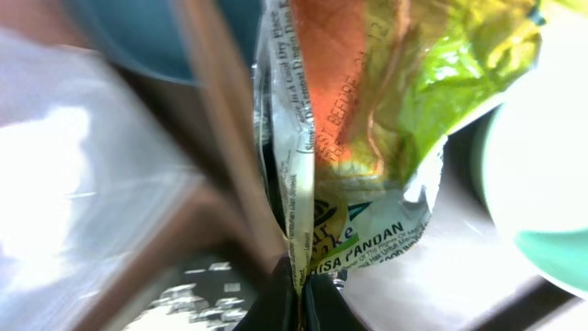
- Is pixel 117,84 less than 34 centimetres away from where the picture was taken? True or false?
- true
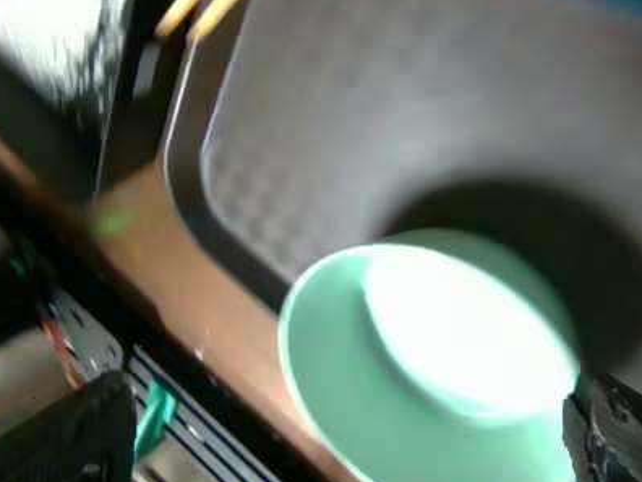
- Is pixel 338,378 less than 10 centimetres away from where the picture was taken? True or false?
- false
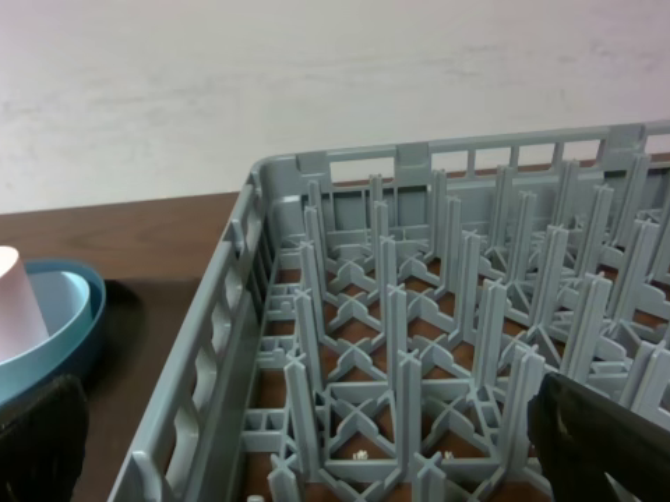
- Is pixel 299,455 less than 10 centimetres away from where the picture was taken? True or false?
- false
